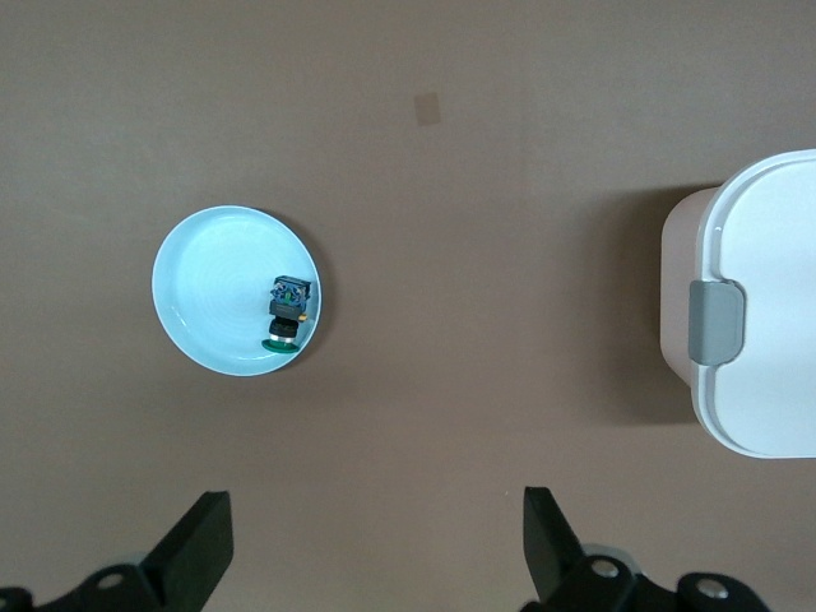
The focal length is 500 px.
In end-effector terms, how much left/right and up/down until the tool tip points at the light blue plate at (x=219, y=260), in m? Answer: left: 0.200, up: 0.084
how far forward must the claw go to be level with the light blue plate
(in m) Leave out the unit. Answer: 0.382
